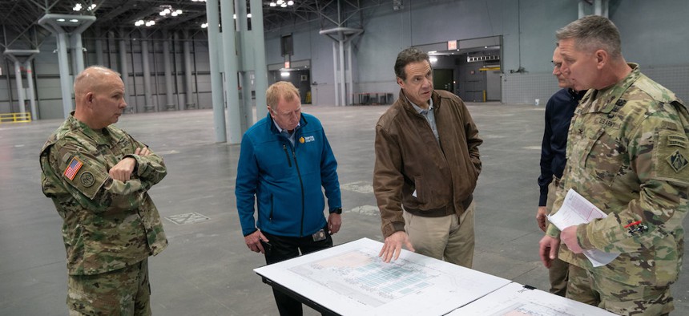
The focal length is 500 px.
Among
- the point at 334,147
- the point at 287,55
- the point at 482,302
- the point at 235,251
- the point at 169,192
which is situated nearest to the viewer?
the point at 482,302

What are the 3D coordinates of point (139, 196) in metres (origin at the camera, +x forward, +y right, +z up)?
(2.38, -0.97, -0.18)

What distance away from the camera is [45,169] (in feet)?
7.43

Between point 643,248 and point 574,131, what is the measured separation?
0.53 m

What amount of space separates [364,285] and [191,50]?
4196 cm

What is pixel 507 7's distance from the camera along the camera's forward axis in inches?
1026

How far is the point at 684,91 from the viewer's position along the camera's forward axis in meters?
20.9

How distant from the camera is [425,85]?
8.42 ft

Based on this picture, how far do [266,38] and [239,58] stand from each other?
30.9 metres

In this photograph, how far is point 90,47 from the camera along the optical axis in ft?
120

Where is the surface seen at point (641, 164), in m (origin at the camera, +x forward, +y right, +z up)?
(1.67, 0.99, -0.02)

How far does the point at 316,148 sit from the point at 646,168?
1836 mm

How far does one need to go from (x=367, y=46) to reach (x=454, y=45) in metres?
6.91

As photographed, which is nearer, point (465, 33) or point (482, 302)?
point (482, 302)

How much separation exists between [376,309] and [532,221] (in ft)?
13.4

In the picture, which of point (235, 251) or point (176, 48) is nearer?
point (235, 251)

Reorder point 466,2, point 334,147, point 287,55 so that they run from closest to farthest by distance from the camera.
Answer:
1. point 334,147
2. point 466,2
3. point 287,55

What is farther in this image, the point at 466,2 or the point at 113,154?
the point at 466,2

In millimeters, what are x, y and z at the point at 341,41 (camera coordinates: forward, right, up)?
(33188, -186, 7734)

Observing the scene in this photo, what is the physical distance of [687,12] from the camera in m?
20.4

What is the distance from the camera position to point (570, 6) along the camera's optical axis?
23.6 metres

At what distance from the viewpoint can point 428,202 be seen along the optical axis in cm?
268

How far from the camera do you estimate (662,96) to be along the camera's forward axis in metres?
1.71
